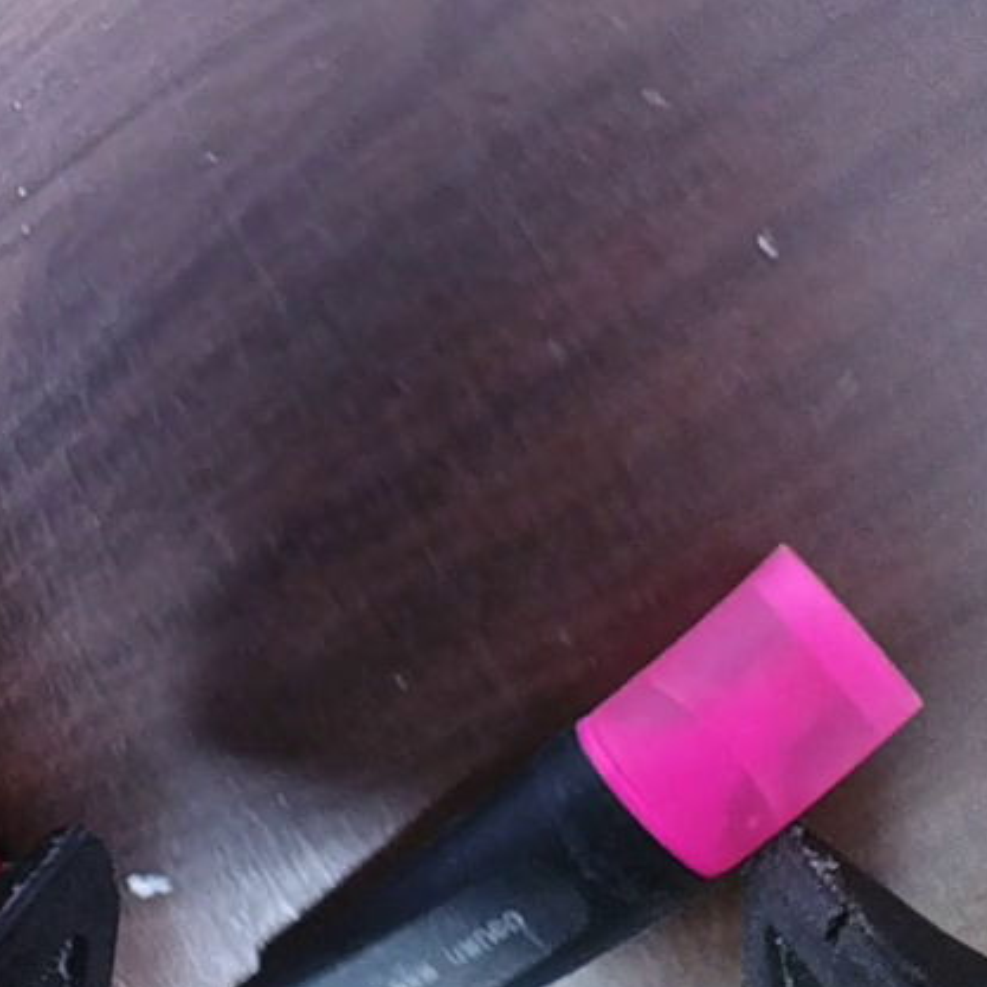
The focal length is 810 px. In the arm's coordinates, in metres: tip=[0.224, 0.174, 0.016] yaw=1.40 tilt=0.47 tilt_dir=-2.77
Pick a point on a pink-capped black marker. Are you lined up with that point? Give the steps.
Pink-capped black marker: pixel (590, 829)
Where the gripper would land: (426, 872)
Offset right in the picture ≈ 0.021 m
Offset up in the picture ≈ 0.010 m
Picture right, in the arm's axes = (cos(yaw), sin(yaw)) = (cos(1.40), sin(1.40)) = (0.170, 0.985)
Picture up, in the arm's axes = (-sin(yaw), cos(yaw)) = (-0.985, 0.170)
Move = offset right × picture right + offset up × picture up = 0.021 × (0.170, 0.985) + 0.010 × (-0.985, 0.170) = (-0.006, 0.022) m
Target = tip + move = (0.224, 0.174) + (-0.006, 0.022) = (0.218, 0.196) m
Distance to move = √((-0.006)² + 0.022²) = 0.023 m
Lined up (within 0.02 m)? 0.023 ≥ 0.02, so no
